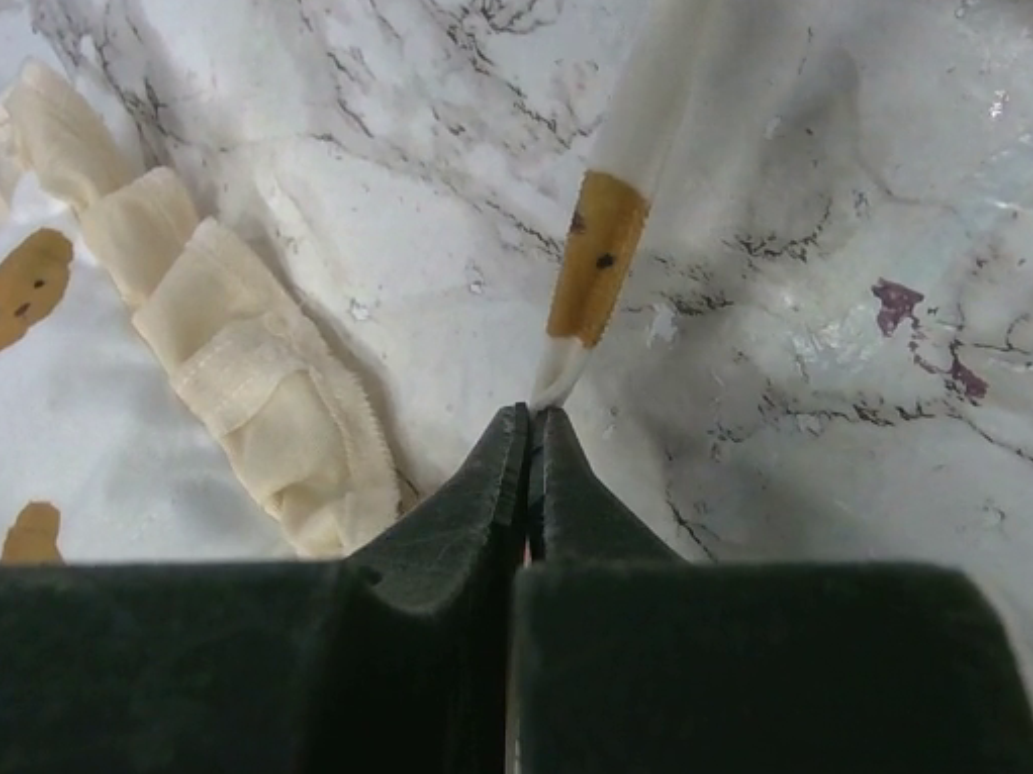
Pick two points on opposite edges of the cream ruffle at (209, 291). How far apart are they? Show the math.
Physical span ≈ 3.7 cm
Edge pixels: (151, 347), (251, 253)
Span in pixels = sqrt((251 - 151)^2 + (347 - 253)^2) = 137 px
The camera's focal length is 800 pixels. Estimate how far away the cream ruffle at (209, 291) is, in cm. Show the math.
Distance from the camera = focal length * physical span / span in pixels = 800 * 3.7 / 137 = 21.6 cm
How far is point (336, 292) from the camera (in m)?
0.224
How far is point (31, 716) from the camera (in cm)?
3.0
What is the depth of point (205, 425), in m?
0.208
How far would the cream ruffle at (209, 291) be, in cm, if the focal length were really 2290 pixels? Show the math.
Distance from the camera = focal length * physical span / span in pixels = 2290 * 3.7 / 137 = 61.8 cm
